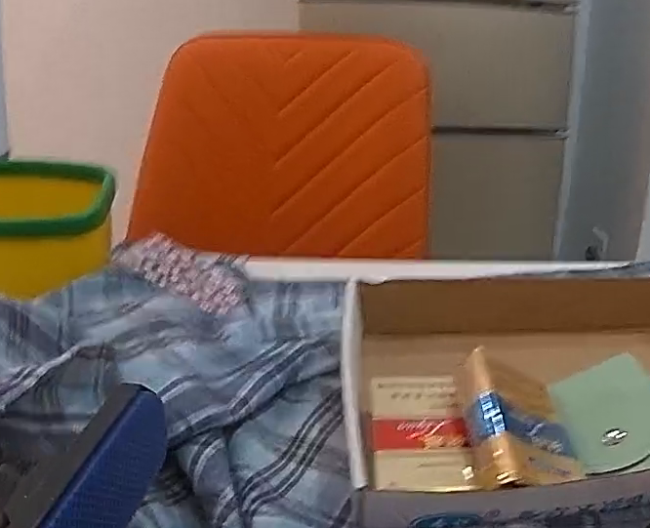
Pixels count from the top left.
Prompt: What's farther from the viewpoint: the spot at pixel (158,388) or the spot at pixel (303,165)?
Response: The spot at pixel (303,165)

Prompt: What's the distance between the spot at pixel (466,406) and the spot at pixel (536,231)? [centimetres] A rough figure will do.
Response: 97 centimeters

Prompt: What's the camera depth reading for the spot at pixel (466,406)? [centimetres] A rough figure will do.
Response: 26 centimeters

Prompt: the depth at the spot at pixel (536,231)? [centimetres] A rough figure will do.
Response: 116 centimeters

